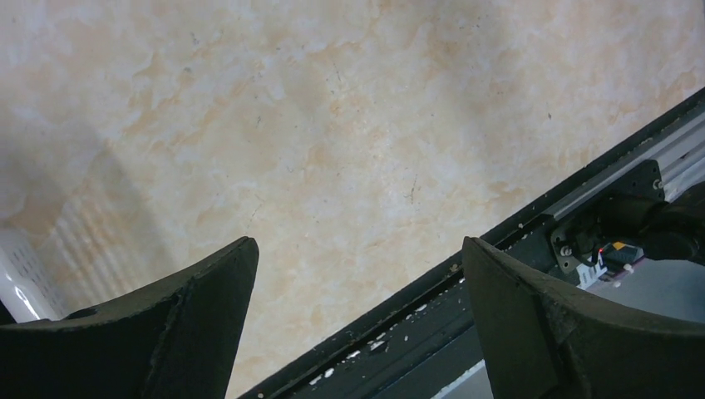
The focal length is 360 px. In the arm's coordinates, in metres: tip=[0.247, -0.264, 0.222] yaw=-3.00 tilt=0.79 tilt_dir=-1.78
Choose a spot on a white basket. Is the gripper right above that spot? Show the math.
White basket: at (30, 297)
Going straight down, the gripper lands at: (288, 191)
Offset right in the image ≈ -0.162 m
Offset up in the image ≈ -0.044 m
Image right, in the arm's axes = (cos(yaw), sin(yaw)) = (cos(-3.00), sin(-3.00)) = (-0.990, -0.141)
Image up, in the arm's axes = (-sin(yaw), cos(yaw)) = (0.141, -0.990)
Move = offset right × image right + offset up × image up = -0.162 × (-0.990, -0.141) + (-0.044) × (0.141, -0.990) = (0.154, 0.066) m
Target = tip + move = (0.247, -0.264) + (0.154, 0.066) = (0.401, -0.198) m
Distance to move = √(0.154² + 0.066²) = 0.168 m
Lined up (within 0.02 m)? 0.168 ≥ 0.02, so no
